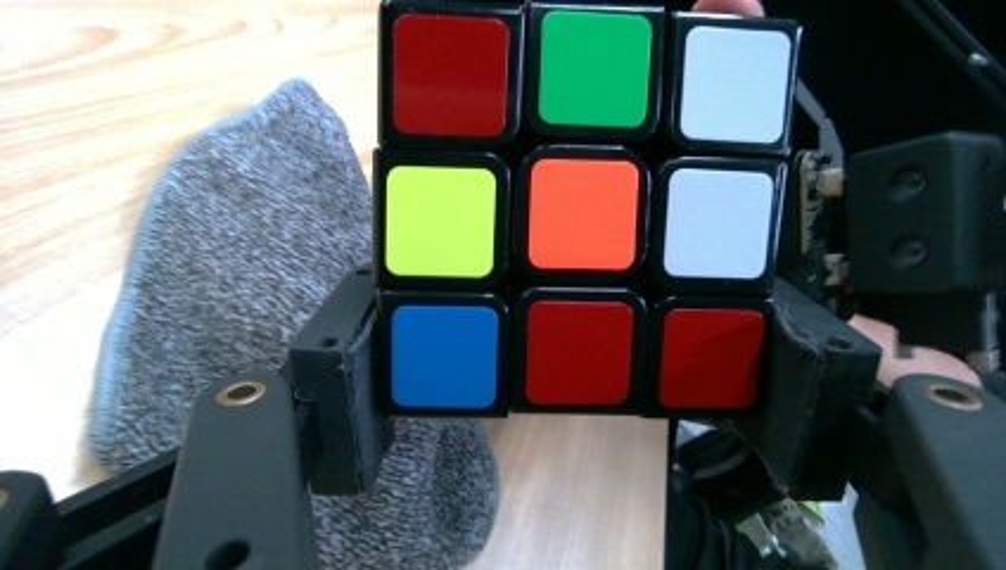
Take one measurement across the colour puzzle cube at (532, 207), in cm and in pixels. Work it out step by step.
True span ≈ 6.3 cm
Edge pixels: (376, 207), (779, 207)
Span in the image = 779 - 376 = 403 px
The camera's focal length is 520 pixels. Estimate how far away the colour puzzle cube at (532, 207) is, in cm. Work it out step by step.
Distance from the camera = focal length · true span / span in the image = 520 · 6.3 / 403 = 8.1 cm
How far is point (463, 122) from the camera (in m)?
0.078
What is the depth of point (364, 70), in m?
0.361
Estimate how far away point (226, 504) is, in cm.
5.3
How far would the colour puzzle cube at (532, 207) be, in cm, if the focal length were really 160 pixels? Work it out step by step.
Distance from the camera = focal length · true span / span in the image = 160 · 6.3 / 403 = 2.5 cm
